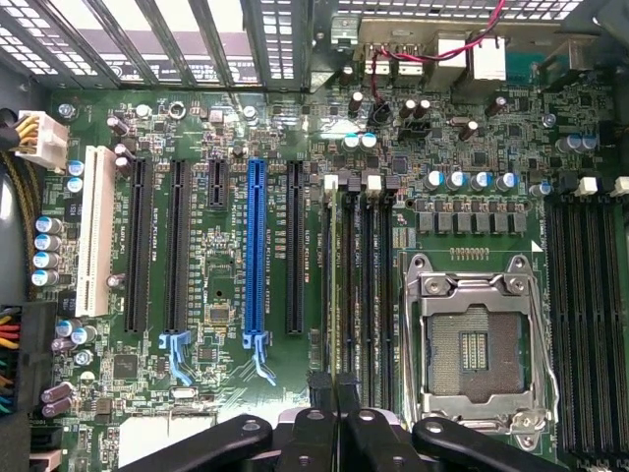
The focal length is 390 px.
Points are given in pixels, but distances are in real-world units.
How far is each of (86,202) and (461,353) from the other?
20.8cm

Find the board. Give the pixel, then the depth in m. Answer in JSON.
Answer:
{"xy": [197, 128], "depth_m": 0.213}

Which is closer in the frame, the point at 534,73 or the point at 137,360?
the point at 137,360

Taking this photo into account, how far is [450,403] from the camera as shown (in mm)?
199

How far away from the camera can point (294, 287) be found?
20.4cm

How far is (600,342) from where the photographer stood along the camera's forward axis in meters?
0.207

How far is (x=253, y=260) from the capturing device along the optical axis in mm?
201

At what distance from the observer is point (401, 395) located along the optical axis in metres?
0.202

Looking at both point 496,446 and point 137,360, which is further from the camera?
point 137,360

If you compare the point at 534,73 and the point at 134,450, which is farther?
the point at 534,73

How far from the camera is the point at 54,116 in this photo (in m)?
0.212

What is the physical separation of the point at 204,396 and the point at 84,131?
158mm

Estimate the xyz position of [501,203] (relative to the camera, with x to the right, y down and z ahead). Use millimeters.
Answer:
(105, -21, 215)

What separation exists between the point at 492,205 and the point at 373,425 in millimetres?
158

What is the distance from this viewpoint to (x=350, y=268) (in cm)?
20.8

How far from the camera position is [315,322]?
8.08 inches

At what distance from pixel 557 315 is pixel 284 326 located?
0.149 meters

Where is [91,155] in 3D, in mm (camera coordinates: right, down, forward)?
(-113, -43, 195)
